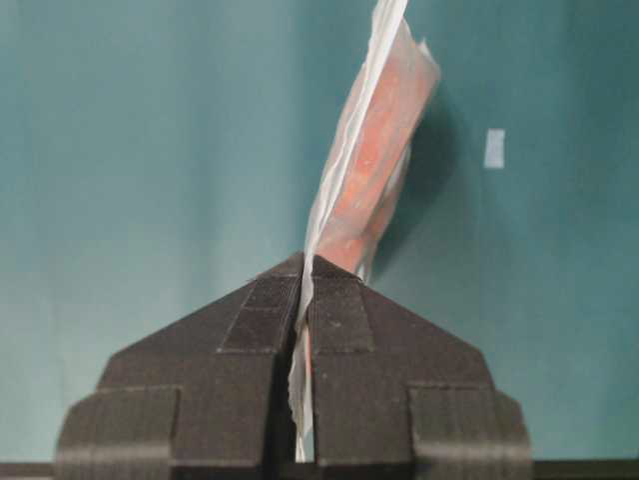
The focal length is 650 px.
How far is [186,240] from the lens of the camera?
0.350m

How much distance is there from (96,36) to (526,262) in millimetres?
245

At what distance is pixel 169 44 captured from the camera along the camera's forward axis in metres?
0.325

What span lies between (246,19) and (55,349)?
0.715 ft

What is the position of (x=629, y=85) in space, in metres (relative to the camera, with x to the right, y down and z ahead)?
(0.143, -0.075, 0.295)

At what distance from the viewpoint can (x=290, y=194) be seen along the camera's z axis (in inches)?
13.15

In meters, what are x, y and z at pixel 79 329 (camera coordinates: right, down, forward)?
(-0.136, 0.046, 0.375)

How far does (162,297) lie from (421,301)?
0.467 ft

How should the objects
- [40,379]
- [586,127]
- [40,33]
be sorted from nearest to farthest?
[586,127] < [40,33] < [40,379]

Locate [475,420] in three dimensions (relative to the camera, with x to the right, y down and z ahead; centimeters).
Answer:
(1.9, 2.0, 7.7)

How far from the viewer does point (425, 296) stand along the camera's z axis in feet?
1.102

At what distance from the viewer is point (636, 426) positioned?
0.335m

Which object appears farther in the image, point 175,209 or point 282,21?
point 175,209

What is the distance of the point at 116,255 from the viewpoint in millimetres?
359

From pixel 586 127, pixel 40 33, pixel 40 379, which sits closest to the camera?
pixel 586 127

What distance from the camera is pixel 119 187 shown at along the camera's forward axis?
348mm

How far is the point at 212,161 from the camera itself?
33.6 centimetres

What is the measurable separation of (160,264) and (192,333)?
26.5 centimetres

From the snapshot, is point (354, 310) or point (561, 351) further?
point (561, 351)

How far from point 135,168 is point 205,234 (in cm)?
5.1

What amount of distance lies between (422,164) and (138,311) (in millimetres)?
177

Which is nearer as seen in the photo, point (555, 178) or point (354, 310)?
point (354, 310)

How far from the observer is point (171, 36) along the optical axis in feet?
1.061
